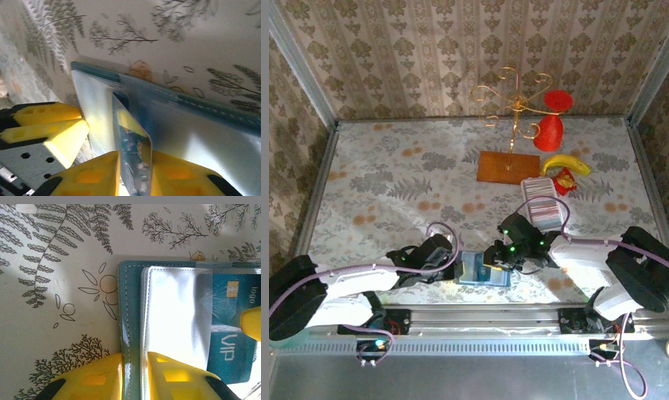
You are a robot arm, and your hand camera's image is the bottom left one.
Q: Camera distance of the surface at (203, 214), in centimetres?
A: Its depth is about 11.7 centimetres.
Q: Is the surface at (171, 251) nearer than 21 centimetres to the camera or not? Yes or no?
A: Yes.
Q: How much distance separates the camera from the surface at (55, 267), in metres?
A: Depth: 0.074 metres.
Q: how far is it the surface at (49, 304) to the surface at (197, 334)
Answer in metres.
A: Looks like 0.093 metres.
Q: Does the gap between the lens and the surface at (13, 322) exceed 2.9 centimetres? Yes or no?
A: Yes.
